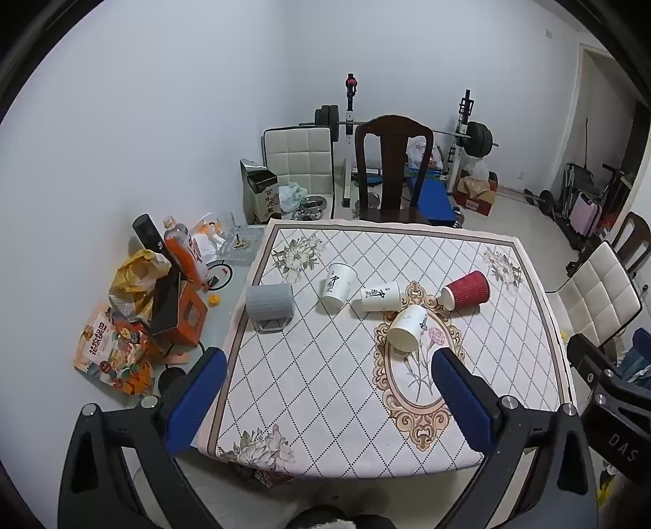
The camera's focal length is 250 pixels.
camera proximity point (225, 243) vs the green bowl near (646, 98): green bowl not found
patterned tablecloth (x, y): (325, 386)
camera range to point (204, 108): 0.682 meters
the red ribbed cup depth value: 0.523 meters
